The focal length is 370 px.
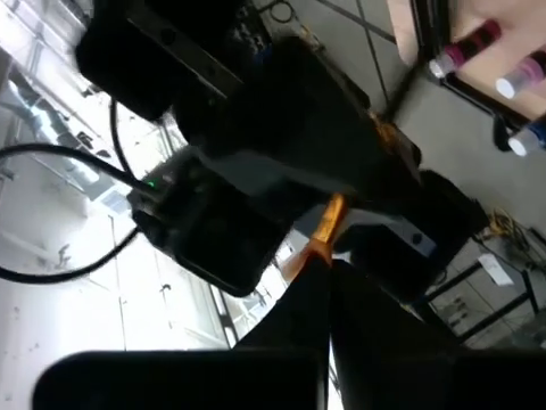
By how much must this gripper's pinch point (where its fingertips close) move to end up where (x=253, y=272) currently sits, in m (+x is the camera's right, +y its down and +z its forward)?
(-0.025, 0.012, 0.066)

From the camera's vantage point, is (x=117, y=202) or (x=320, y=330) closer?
(x=320, y=330)

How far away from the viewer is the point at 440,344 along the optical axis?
57 millimetres

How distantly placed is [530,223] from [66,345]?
3.35m

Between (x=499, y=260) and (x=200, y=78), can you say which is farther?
(x=499, y=260)

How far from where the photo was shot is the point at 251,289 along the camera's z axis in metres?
0.18

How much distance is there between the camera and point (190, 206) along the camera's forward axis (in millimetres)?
176

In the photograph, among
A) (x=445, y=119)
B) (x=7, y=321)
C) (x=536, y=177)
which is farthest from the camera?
(x=445, y=119)

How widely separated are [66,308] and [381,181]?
3.19m

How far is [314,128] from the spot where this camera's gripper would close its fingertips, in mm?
44

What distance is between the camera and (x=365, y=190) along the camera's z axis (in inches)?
3.76

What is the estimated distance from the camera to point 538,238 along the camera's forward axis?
2.52 metres

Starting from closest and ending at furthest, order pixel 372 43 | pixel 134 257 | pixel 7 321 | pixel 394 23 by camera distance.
1. pixel 394 23
2. pixel 7 321
3. pixel 372 43
4. pixel 134 257

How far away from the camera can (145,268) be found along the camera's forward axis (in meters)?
3.84

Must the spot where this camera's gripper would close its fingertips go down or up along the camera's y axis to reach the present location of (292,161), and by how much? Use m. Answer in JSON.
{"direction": "up", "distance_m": 0.033}

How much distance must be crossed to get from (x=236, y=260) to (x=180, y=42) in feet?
0.31

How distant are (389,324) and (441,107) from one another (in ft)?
9.76

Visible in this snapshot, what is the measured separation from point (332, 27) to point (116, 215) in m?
2.91

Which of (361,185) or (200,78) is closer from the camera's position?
(361,185)

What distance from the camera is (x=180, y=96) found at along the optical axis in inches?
6.24

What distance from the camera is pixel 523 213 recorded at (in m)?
2.51

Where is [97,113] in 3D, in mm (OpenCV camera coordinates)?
(-1704, -891, 3670)

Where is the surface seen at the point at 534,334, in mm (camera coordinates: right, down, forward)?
(1962, 971, 2627)

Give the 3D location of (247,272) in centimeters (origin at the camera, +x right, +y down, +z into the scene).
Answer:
(-1.2, 3.2, 17.5)

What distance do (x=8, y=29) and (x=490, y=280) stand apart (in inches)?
195.20

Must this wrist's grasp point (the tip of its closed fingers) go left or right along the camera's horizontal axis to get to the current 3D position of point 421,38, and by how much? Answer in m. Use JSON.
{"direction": "right", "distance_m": 0.253}

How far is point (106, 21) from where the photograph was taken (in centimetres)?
14.4
